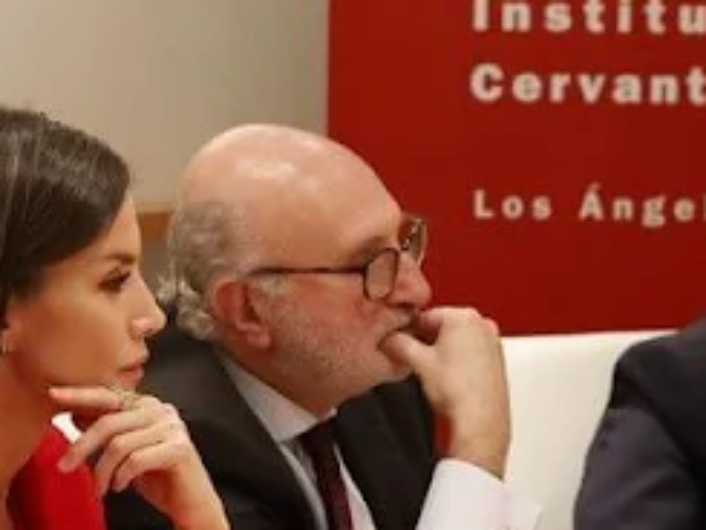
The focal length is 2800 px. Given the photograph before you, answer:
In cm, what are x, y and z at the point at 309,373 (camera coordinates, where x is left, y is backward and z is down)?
(5, -312, 12)

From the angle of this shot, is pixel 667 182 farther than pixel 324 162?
Yes

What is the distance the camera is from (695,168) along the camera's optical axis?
480 centimetres

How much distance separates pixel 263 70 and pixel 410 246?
226cm

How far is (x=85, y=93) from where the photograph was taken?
16.5 ft

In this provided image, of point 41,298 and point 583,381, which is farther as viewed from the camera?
point 583,381

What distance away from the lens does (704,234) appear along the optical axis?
4812mm

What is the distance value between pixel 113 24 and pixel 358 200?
199 centimetres

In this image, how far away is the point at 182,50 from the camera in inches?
207

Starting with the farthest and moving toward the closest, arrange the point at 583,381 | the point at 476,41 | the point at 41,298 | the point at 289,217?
the point at 476,41 → the point at 583,381 → the point at 289,217 → the point at 41,298

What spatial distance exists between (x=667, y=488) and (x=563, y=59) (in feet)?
4.35

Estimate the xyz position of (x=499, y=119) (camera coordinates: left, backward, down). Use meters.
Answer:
(-0.25, -4.80, -0.25)

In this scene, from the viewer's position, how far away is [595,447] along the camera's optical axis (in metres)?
3.69

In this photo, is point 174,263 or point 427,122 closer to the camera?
point 174,263

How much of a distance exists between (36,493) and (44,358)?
17 cm

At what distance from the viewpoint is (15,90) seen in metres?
4.82

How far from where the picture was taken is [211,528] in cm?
261

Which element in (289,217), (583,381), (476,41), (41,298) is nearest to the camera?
(41,298)

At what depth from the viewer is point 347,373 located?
3.11 metres

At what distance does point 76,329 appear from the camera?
2484 mm

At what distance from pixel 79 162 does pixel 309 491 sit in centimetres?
75

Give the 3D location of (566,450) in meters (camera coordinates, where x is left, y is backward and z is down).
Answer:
(-0.29, -3.75, 0.25)

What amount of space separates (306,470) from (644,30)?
1797 mm
